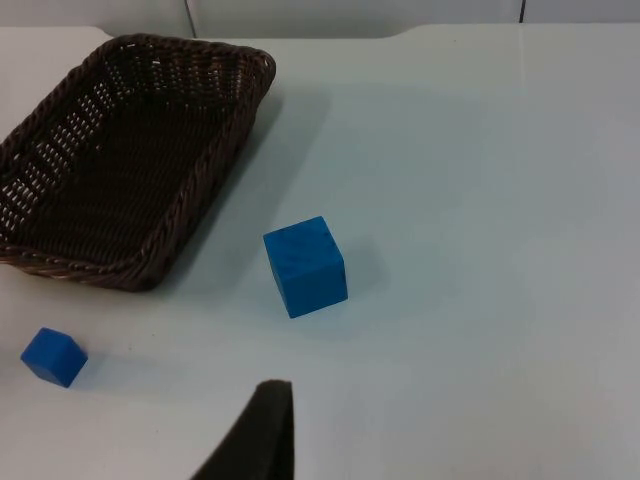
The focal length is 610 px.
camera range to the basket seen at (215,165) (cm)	52.3
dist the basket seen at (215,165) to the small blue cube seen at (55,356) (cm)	19.9
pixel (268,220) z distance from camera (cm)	54.6
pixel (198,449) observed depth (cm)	41.4
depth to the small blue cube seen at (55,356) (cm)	43.7
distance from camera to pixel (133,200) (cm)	56.1
